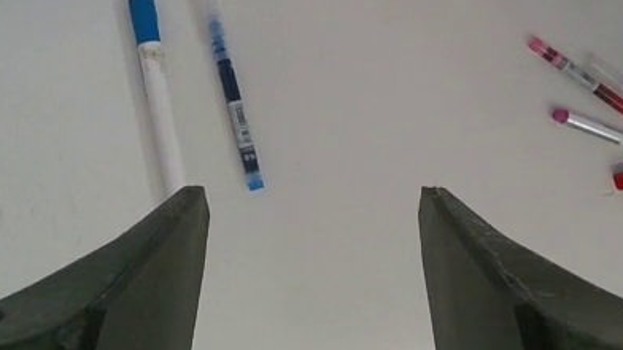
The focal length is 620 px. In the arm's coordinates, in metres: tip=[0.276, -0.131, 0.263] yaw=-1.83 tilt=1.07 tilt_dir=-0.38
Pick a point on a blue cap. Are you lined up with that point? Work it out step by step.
Blue cap: at (143, 19)
Where the gripper would land if lowered straight down: (225, 224)
Offset right in the image ≈ -0.055 m
Offset up in the image ≈ 0.125 m
Image right, in the arm's axes = (cos(yaw), sin(yaw)) = (cos(-1.83), sin(-1.83)) = (-0.256, -0.967)
Image up, in the arm's axes = (-sin(yaw), cos(yaw)) = (0.967, -0.256)
Move = offset right × image right + offset up × image up = -0.055 × (-0.256, -0.967) + 0.125 × (0.967, -0.256) = (0.135, 0.021) m
Target = tip + move = (0.276, -0.131) + (0.135, 0.021) = (0.411, -0.110) m
Length of the move = √(0.135² + 0.021²) = 0.137 m
Lined up (within 0.02 m)? 0.137 ≥ 0.02, so no
